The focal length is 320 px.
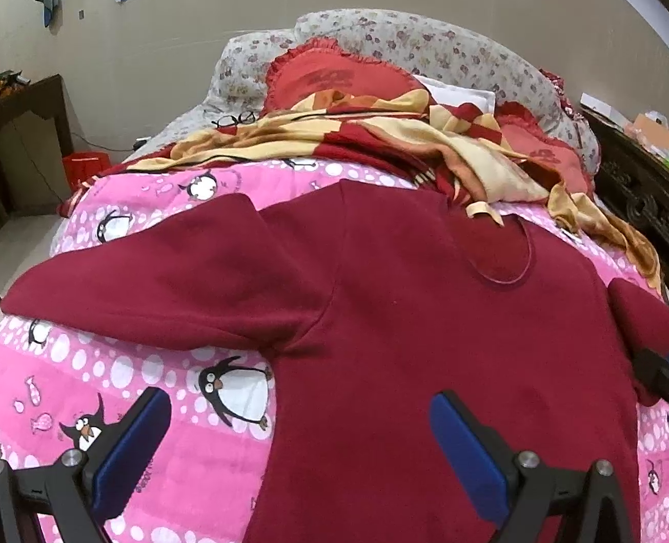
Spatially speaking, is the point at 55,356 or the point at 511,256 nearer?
the point at 55,356

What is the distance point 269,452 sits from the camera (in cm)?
17.1

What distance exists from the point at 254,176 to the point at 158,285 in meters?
0.157

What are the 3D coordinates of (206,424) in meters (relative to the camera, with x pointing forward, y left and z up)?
(0.174, 0.081, -0.099)

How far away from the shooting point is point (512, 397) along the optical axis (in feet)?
0.650

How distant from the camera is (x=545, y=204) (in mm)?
414

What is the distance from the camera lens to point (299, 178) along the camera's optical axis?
325 millimetres

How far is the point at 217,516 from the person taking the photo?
13.4 cm

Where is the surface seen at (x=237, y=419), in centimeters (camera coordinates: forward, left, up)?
(18.2, 6.3, -9.7)

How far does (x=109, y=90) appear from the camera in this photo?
98.1 cm

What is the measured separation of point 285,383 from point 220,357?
53 mm

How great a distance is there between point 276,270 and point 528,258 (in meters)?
0.250

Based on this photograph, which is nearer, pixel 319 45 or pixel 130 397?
pixel 130 397

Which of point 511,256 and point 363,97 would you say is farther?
point 363,97

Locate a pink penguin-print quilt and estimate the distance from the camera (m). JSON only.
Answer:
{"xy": [117, 360], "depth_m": 0.181}

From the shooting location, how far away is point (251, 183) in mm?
313

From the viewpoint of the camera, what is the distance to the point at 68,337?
17.5 cm

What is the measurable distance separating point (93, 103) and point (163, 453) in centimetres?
162.4
